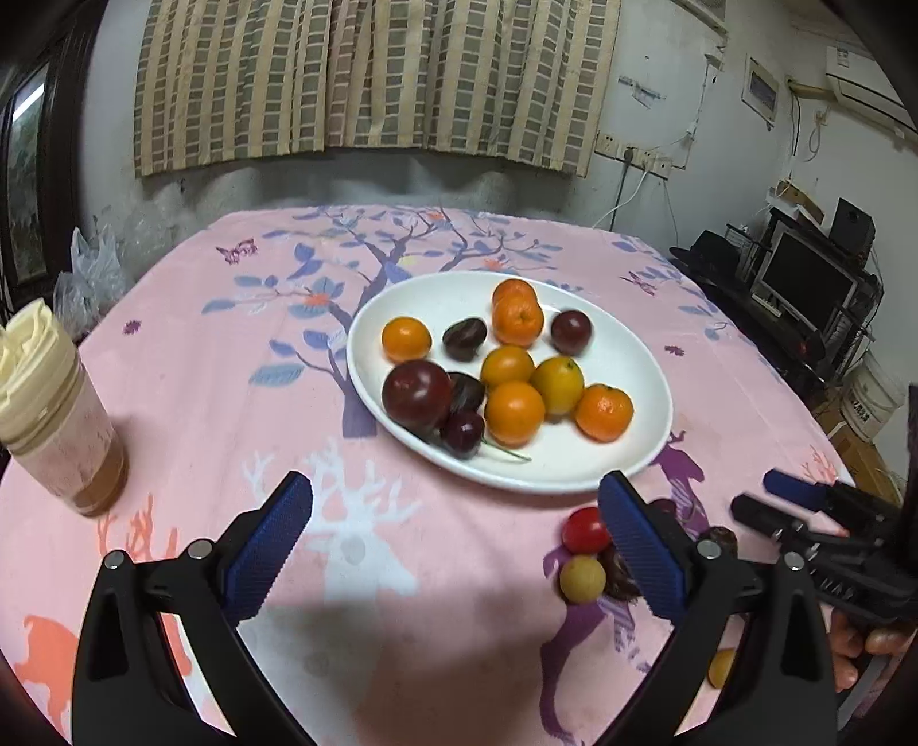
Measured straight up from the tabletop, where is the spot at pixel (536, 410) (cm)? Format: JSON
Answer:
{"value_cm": 3.4}
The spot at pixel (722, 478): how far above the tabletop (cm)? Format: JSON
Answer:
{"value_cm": 0.0}
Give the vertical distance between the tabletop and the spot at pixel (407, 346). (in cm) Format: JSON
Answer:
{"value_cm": 2.7}
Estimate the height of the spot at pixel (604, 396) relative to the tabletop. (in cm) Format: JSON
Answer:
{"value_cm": 3.6}
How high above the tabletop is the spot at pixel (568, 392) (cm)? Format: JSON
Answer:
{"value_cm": 3.8}
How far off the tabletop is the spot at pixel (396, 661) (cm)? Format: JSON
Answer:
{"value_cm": 0.0}
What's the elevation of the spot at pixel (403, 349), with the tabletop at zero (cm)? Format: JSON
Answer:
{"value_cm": 2.5}
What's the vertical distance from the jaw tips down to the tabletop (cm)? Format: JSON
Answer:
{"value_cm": 6.9}
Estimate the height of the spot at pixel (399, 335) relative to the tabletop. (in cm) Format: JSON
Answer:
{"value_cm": 3.2}
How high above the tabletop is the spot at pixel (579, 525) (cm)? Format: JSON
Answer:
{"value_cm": 2.1}
